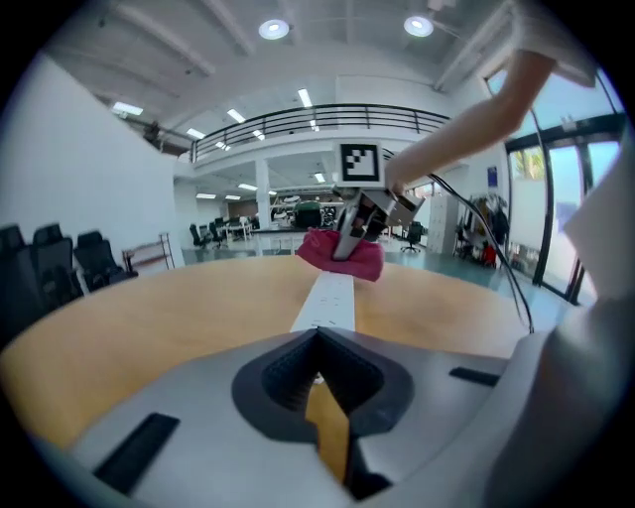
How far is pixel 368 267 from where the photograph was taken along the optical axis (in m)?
0.255

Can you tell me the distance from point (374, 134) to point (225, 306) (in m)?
3.759

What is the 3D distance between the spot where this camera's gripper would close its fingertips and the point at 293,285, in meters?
0.183

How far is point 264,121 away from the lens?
3.011m

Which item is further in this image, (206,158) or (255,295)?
(206,158)

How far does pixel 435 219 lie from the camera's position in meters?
3.778

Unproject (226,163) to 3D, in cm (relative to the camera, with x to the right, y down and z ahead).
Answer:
(-234.2, -237.0, 323.4)

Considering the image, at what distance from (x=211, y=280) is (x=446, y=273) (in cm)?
359.8

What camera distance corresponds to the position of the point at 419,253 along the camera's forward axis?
3.904 meters

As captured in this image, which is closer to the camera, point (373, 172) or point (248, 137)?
point (373, 172)

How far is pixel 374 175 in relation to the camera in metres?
0.192

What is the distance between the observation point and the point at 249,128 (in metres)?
3.161

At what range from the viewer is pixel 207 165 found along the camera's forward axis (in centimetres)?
329.6

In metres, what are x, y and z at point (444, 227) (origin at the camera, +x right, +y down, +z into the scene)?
(3.516, -0.720, 3.364)

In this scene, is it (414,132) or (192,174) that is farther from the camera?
(192,174)

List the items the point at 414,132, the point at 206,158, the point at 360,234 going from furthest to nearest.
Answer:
the point at 206,158, the point at 414,132, the point at 360,234

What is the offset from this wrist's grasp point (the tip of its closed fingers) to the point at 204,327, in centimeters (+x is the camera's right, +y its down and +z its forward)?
(-15.3, 4.3, 4.8)

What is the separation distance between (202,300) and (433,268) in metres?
3.734

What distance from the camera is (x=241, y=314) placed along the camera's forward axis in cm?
19.3

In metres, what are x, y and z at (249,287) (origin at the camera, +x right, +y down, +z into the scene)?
(-0.131, 0.065, 0.276)

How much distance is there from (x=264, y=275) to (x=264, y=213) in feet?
11.922

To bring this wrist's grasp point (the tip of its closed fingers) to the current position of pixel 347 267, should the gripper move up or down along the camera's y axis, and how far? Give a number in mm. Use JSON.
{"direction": "up", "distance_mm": 29}

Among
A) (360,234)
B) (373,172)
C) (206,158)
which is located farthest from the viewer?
(206,158)

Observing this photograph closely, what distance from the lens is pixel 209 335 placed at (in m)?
0.146

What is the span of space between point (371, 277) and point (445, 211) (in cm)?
468.6

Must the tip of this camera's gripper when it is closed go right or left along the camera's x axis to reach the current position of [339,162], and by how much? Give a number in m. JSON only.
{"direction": "right", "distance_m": 0.026}
